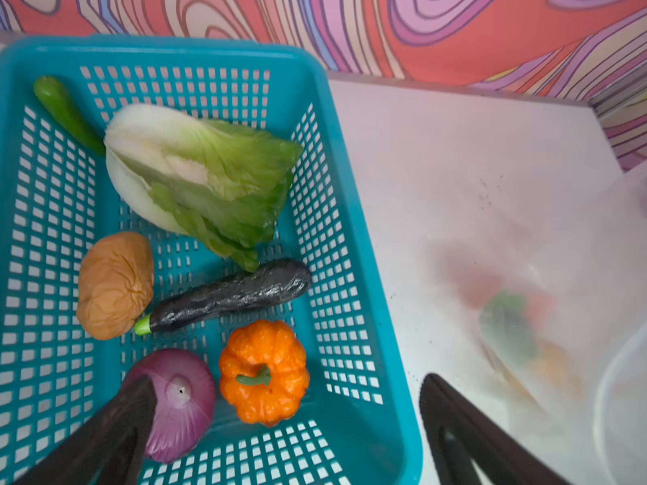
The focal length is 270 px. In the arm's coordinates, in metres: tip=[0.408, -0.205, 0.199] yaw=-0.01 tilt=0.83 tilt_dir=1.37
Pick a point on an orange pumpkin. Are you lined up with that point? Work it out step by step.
Orange pumpkin: at (264, 384)
Where the gripper would land if lowered straight down: (249, 364)
Error right in the picture: about 0.013 m
Error up in the picture: about -0.014 m
Picture right, in the arm's axes = (cos(yaw), sin(yaw)) = (cos(-0.01), sin(-0.01)) = (1.000, -0.010)
Picture up, in the arm's axes = (-sin(yaw), cos(yaw)) = (0.010, 1.000)
Move = error right * picture right + error up * picture up = 0.013 * (1.000, -0.010) + (-0.014) * (0.010, 1.000) = (0.013, -0.014) m
Goal = tip + move = (0.408, -0.205) + (0.013, -0.014) = (0.421, -0.219) m
Length of the move = sqrt(0.013^2 + (-0.014)^2) = 0.019 m
Lined up (within 0.02 m)? 0.019 < 0.02, so yes
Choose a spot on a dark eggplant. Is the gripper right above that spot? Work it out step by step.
Dark eggplant: at (245, 292)
Where the gripper would land if lowered straight down: (249, 364)
Error right in the picture: about -0.005 m
Error up in the picture: about 0.057 m
Picture right, in the arm's axes = (cos(yaw), sin(yaw)) = (cos(-0.01), sin(-0.01)) = (1.000, -0.010)
Picture up, in the arm's axes = (-sin(yaw), cos(yaw)) = (0.010, 1.000)
Move = error right * picture right + error up * picture up = -0.005 * (1.000, -0.010) + 0.057 * (0.010, 1.000) = (-0.004, 0.057) m
Goal = tip + move = (0.408, -0.205) + (-0.004, 0.057) = (0.404, -0.148) m
Length of the move = sqrt((-0.004)^2 + 0.057^2) = 0.057 m
Lined up (within 0.02 m)? 0.057 >= 0.02, so no
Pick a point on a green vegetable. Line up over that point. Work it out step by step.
Green vegetable: at (201, 175)
Where the gripper would land if lowered straight down: (249, 364)
Error right in the picture: about -0.046 m
Error up in the picture: about 0.134 m
Picture right, in the arm's axes = (cos(yaw), sin(yaw)) = (cos(-0.01), sin(-0.01)) = (1.000, -0.010)
Picture up, in the arm's axes = (-sin(yaw), cos(yaw)) = (0.010, 1.000)
Move = error right * picture right + error up * picture up = -0.046 * (1.000, -0.010) + 0.134 * (0.010, 1.000) = (-0.045, 0.134) m
Goal = tip + move = (0.408, -0.205) + (-0.045, 0.134) = (0.363, -0.071) m
Length of the move = sqrt((-0.045)^2 + 0.134^2) = 0.141 m
Lined up before moving (within 0.02 m)? 0.141 >= 0.02, so no
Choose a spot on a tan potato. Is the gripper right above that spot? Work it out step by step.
Tan potato: at (117, 266)
Where the gripper would land if lowered straight down: (249, 364)
Error right in the picture: about -0.107 m
Error up in the picture: about 0.070 m
Picture right, in the arm's axes = (cos(yaw), sin(yaw)) = (cos(-0.01), sin(-0.01)) = (1.000, -0.010)
Picture up, in the arm's axes = (-sin(yaw), cos(yaw)) = (0.010, 1.000)
Move = error right * picture right + error up * picture up = -0.107 * (1.000, -0.010) + 0.070 * (0.010, 1.000) = (-0.106, 0.071) m
Goal = tip + move = (0.408, -0.205) + (-0.106, 0.071) = (0.302, -0.134) m
Length of the move = sqrt((-0.106)^2 + 0.071^2) = 0.128 m
Lined up (within 0.02 m)? 0.128 >= 0.02, so no
